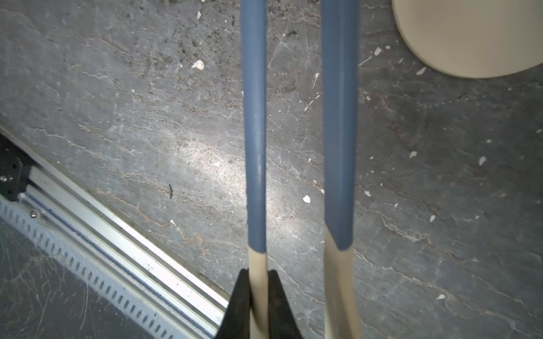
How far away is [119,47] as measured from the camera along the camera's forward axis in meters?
0.19

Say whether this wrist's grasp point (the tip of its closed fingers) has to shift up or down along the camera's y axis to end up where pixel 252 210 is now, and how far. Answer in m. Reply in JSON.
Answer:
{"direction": "up", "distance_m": 0.038}

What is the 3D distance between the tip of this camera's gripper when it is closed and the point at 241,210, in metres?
0.12

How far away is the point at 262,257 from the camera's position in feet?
0.23

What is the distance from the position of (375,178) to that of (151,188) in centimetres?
23.9

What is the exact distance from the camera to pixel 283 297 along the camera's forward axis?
0.07 meters

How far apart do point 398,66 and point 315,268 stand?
19.3 centimetres

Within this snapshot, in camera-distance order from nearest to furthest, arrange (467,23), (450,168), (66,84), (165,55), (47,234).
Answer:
(467,23) → (450,168) → (165,55) → (66,84) → (47,234)

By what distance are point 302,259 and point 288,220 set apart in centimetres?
4.5

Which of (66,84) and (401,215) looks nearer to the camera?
(401,215)

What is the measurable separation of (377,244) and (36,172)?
0.42m

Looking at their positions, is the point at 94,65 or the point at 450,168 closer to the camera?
the point at 450,168

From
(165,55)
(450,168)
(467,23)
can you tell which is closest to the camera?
(467,23)

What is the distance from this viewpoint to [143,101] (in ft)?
0.66

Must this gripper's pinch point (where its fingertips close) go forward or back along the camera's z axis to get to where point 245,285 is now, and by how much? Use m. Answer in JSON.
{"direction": "back", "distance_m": 0.021}

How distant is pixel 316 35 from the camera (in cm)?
15.8

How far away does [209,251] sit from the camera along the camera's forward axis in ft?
0.75

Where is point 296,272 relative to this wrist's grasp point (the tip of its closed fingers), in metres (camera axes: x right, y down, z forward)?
(0.038, 0.056, 0.117)

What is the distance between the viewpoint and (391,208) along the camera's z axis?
178mm

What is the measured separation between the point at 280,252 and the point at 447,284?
0.16m

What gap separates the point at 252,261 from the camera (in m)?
0.07

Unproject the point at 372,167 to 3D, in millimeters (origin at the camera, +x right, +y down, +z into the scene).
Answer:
(101, -2, 173)

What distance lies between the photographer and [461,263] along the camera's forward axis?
17.7 cm

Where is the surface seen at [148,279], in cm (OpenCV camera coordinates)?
(-15.2, 13.8, 25.5)

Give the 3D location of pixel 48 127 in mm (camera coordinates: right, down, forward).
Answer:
(-260, -48, 231)

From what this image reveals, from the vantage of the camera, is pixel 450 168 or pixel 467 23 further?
pixel 450 168

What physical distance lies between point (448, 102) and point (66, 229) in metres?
0.45
